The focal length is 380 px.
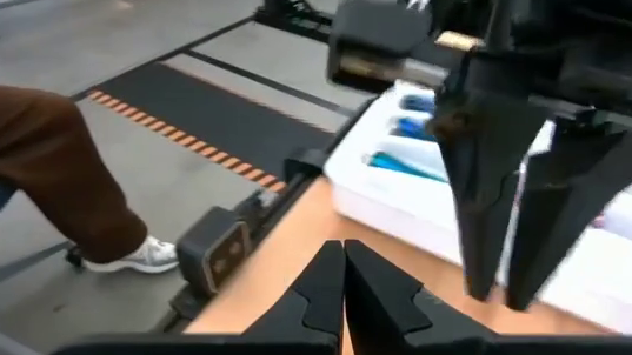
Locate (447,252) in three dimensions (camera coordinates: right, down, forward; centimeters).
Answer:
(10.5, 6.0, 30.6)

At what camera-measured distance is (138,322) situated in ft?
3.40

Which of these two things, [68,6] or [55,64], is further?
[68,6]

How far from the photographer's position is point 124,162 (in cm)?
153.0

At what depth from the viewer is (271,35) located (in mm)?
2642

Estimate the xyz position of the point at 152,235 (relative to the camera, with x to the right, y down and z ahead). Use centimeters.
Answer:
(-55.7, 19.9, 127.1)

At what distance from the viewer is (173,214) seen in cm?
134.7

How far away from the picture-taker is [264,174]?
1561mm

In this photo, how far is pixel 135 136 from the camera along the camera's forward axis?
1663 millimetres

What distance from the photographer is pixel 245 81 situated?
2131 mm

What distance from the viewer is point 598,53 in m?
0.13

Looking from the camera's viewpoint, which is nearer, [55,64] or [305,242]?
[305,242]

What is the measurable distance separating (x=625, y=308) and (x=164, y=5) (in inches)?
128.63

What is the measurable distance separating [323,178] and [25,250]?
1253 mm

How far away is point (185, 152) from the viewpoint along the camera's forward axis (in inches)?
63.57

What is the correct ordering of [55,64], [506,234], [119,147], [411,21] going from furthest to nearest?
[55,64] → [119,147] → [506,234] → [411,21]

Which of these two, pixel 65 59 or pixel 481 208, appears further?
pixel 65 59

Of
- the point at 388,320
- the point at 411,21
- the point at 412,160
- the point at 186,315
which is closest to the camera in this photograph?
the point at 388,320

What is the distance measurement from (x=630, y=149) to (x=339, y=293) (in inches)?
5.01

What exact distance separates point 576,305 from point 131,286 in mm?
1149

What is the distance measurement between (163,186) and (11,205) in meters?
0.52

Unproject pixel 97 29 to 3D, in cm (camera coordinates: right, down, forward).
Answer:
(-142.9, -96.3, 244.8)

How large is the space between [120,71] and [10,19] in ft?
3.57
